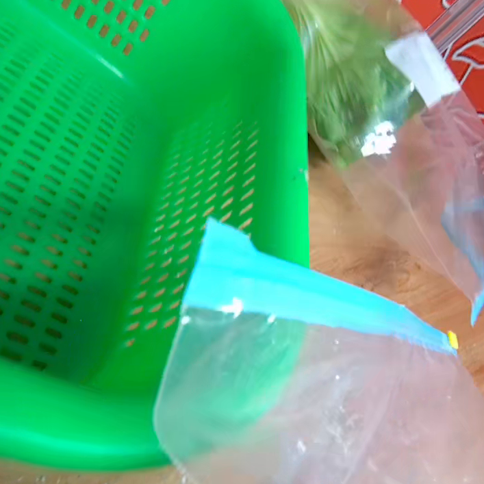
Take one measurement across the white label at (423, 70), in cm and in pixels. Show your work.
True size ≈ 6.0 cm
Edges: (402, 38), (441, 98)
Size in pixels = √((441 − 402)² + (98 − 38)²) = 72 px
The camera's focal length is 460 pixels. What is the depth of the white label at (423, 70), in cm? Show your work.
Depth = focal length × true size ÷ size in pixels = 460 × 6.0 ÷ 72 = 38.3 cm
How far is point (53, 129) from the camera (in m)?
0.23
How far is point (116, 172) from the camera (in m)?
0.24
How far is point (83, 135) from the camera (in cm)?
23.7
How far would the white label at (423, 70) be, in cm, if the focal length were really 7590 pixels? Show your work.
Depth = focal length × true size ÷ size in pixels = 7590 × 6.0 ÷ 72 = 632.5 cm
